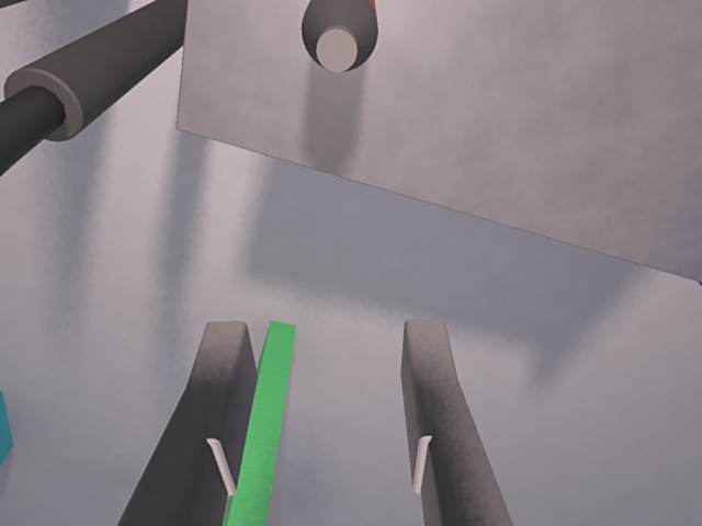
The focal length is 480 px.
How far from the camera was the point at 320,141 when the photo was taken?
614 millimetres

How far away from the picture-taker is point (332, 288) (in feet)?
6.08

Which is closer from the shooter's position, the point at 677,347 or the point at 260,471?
the point at 260,471

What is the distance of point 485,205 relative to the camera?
668mm

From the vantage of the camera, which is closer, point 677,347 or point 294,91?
point 294,91

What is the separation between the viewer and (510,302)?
6.172ft

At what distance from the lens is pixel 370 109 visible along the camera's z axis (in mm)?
587

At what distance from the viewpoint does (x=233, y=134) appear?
2.002 feet

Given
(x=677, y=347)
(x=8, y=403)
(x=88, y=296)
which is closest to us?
(x=88, y=296)

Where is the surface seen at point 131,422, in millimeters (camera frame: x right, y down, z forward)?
(-1117, 811, 2421)

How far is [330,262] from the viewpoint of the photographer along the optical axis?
1773 millimetres

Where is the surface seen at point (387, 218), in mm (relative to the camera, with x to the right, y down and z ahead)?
(127, -154, 1652)

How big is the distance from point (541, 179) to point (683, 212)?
0.22 metres

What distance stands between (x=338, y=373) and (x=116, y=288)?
0.99 m

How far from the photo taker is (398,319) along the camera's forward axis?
1.95 metres

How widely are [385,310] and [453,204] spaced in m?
1.28

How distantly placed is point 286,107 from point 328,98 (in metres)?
0.05
